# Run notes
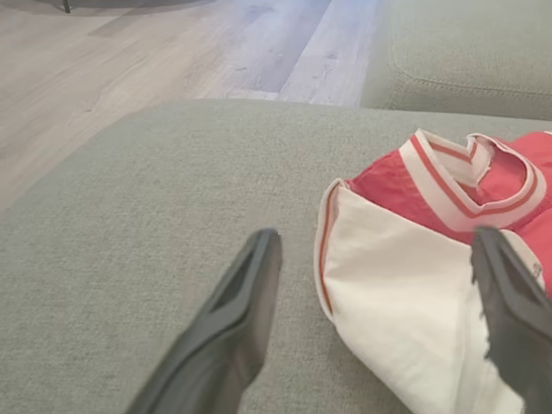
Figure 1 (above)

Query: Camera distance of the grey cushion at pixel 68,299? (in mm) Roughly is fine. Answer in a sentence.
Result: The picture puts the grey cushion at pixel 68,299 at a depth of 277 mm.
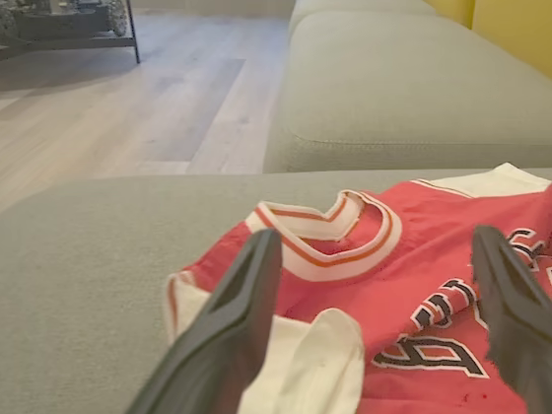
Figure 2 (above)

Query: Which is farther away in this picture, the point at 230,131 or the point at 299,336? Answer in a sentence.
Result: Out of the point at 230,131 and the point at 299,336, the one further from the camera is the point at 230,131.
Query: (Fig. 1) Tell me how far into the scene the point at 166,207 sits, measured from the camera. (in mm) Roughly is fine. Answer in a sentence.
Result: The point at 166,207 appears at a camera distance of 333 mm.
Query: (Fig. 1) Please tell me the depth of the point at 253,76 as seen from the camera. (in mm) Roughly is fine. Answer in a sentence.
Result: The scene depth at the point at 253,76 is 1371 mm.
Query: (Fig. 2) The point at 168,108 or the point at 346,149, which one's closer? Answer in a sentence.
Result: For the point at 346,149 versus the point at 168,108, closer to the camera is the point at 346,149.
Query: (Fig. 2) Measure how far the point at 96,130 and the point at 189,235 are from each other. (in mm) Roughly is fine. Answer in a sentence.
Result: Measured point to point, the point at 96,130 and the point at 189,235 are 1263 mm apart.
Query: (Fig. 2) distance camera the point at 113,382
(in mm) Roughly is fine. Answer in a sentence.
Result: The point at 113,382 is at a depth of 282 mm.
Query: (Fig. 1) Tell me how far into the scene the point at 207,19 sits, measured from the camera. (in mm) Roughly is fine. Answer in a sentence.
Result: The estimated depth of the point at 207,19 from the camera is 1772 mm.
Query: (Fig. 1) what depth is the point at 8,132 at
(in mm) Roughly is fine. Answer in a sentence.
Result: As far as I can tell, the point at 8,132 is 1203 mm from the camera.
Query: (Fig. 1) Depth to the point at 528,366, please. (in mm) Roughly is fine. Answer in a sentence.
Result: The camera is separated from the point at 528,366 by 79 mm.
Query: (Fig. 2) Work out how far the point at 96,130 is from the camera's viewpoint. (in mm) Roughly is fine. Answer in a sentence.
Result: The camera is separated from the point at 96,130 by 1547 mm.
